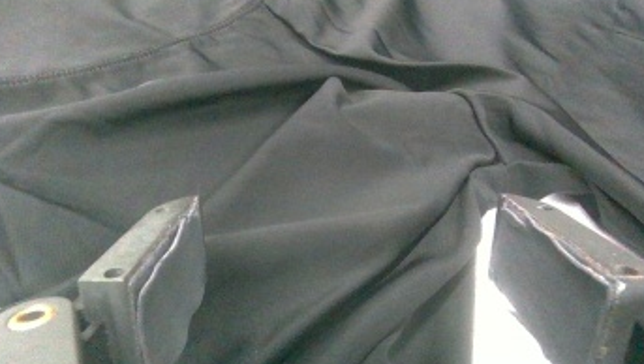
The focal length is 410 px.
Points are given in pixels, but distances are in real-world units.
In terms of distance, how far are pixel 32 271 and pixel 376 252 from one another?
114 mm

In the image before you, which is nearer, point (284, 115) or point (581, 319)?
point (581, 319)

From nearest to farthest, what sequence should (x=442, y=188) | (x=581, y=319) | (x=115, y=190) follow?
(x=581, y=319), (x=115, y=190), (x=442, y=188)

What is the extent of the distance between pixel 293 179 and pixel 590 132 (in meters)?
0.16

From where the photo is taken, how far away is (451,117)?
199 millimetres

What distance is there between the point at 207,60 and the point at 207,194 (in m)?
0.07

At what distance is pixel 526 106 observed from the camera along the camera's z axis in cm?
20.9

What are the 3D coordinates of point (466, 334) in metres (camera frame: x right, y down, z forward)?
(0.046, 0.049, 0.129)

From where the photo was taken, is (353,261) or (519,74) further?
(519,74)

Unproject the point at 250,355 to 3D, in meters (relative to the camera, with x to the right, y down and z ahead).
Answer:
(-0.021, 0.052, 0.119)

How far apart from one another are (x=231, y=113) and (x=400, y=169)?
7.7 cm

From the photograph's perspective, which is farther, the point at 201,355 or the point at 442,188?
the point at 442,188

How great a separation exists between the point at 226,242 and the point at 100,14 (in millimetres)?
147

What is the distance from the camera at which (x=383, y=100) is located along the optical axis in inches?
7.63

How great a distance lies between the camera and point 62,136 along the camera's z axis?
0.527 feet

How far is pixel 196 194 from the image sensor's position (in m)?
0.15

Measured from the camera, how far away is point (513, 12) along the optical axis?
24.4cm

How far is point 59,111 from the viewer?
0.533 ft

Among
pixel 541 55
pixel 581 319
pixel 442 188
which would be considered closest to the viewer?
pixel 581 319

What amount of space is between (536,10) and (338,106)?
0.15 m

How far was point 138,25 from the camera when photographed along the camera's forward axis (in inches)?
7.97

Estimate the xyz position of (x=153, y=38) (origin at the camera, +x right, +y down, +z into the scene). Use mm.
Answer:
(-83, -70, 198)

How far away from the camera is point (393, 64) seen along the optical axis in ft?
0.65
